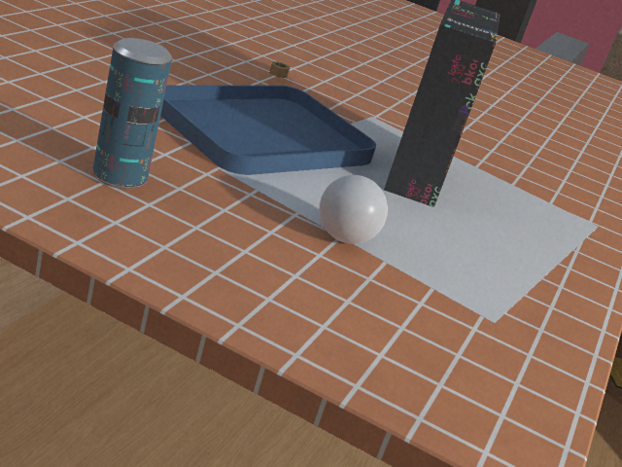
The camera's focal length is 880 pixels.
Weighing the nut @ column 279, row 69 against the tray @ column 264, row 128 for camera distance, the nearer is the tray.
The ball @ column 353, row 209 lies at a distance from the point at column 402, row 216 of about 144 millimeters.
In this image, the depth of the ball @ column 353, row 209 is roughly 826 millimeters.
